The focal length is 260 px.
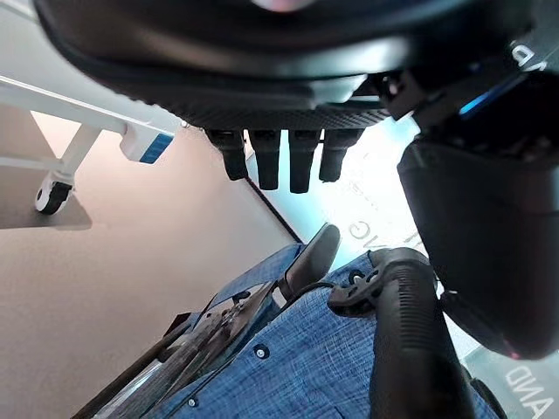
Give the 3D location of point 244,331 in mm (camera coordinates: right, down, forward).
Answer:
(-43, 104, 240)

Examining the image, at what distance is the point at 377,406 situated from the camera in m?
0.062

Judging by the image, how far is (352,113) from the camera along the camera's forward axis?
6.6 cm

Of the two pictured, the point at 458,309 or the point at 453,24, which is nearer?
the point at 453,24

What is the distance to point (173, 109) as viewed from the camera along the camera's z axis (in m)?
0.069

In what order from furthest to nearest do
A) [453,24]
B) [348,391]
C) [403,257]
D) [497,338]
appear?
[348,391] > [403,257] > [497,338] > [453,24]

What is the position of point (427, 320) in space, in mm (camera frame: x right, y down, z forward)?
(35, 26, 67)

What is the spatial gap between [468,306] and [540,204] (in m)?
0.030

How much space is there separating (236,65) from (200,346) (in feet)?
0.867

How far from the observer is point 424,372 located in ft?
0.174

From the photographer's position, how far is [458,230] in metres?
0.061

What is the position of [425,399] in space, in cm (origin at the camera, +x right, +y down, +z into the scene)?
(3.4, 4.6, 6.5)

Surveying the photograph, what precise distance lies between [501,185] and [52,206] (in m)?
0.974

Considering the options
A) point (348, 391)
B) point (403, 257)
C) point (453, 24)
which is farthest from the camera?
point (348, 391)

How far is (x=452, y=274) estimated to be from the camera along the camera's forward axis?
2.60 inches

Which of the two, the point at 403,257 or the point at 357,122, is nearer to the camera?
the point at 357,122

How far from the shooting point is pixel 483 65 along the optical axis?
0.153ft

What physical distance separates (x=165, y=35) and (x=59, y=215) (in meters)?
0.994

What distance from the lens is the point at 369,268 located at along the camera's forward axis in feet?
0.449

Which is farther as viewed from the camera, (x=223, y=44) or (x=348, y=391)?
(x=348, y=391)

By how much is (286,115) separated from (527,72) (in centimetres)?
4.9

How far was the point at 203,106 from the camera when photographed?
0.215 feet

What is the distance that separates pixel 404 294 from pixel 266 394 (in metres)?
0.178
